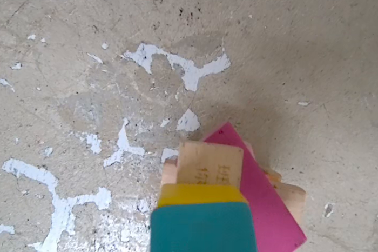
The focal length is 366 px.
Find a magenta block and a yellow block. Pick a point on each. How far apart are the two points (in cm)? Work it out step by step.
Magenta block: pixel (271, 202), depth ≈ 15.7 cm
Yellow block: pixel (195, 196), depth ≈ 11.4 cm
Gap across the image ≈ 3.3 cm
Depth gap = 15.7 − 11.4 = 4.3 cm
Distance = √(gap across the image² + depth gap²) = √(3.3² + 4.3²) = 5.4 cm
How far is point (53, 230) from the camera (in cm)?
23.9
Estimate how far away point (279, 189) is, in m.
0.187
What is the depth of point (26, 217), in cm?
23.8
